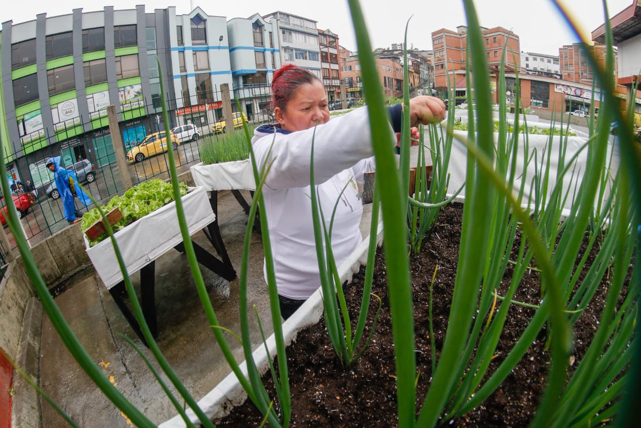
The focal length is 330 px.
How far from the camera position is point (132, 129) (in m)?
14.5

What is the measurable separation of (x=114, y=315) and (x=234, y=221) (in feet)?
4.79

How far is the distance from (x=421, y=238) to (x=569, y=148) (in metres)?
2.01

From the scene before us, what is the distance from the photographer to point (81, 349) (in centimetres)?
25

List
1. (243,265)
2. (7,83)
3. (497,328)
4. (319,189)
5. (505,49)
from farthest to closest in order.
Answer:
(7,83) > (319,189) > (505,49) > (497,328) > (243,265)

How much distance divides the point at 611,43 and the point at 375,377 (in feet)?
1.57

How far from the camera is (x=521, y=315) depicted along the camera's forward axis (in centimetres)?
60

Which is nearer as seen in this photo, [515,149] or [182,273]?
[515,149]

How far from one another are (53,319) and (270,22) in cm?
2456

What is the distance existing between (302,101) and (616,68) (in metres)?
0.80

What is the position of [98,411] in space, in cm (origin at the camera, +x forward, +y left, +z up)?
(158, 105, -94)

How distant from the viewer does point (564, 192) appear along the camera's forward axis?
215 cm

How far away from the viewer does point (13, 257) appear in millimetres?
2625

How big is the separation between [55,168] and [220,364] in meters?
4.10

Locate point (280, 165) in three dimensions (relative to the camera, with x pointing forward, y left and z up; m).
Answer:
(0.82, 0.10, 0.12)

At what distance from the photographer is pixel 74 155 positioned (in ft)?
40.5

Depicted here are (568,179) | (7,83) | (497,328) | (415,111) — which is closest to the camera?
(497,328)

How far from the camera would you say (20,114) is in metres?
13.8

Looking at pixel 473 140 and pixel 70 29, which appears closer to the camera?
pixel 473 140

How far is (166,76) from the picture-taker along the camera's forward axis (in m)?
17.9

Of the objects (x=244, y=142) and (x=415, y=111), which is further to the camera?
(x=244, y=142)

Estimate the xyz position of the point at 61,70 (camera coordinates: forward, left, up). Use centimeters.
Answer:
(1466, 1141, 632)

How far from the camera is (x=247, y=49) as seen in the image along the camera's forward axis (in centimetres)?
1961
